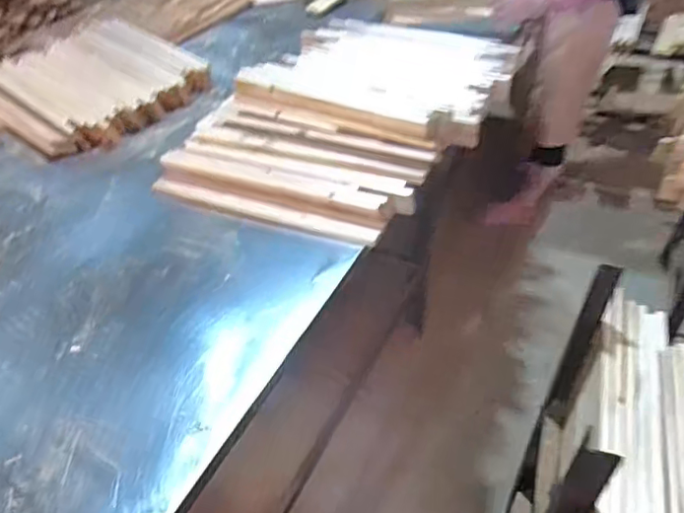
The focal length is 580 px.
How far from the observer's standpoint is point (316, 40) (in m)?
1.588

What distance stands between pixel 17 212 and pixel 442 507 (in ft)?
3.630

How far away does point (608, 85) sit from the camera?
2323mm

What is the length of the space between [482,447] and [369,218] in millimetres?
736

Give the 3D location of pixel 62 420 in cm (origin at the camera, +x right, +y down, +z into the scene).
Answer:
(-38.5, 22.6, 79.3)

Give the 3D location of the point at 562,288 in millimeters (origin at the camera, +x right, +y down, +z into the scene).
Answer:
(724, 105, 1892)

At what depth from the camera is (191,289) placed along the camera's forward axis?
0.976 meters

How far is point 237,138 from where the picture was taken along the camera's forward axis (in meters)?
1.195

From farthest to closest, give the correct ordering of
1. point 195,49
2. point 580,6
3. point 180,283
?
point 195,49, point 580,6, point 180,283

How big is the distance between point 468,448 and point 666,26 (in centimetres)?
178.1

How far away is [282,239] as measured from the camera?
104.4cm

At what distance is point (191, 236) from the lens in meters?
1.070

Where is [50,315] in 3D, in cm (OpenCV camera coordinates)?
(-47.7, 9.6, 94.3)

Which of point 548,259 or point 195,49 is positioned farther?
point 548,259

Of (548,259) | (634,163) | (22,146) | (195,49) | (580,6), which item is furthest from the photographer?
(634,163)

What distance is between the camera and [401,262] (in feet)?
5.024

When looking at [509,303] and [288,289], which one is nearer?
[288,289]

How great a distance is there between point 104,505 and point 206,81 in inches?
44.11

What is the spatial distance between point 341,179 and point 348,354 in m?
0.557

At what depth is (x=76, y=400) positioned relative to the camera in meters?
0.816

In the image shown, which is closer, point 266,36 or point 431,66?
point 431,66

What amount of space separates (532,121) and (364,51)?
2.138 feet

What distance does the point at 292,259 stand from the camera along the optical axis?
39.53 inches
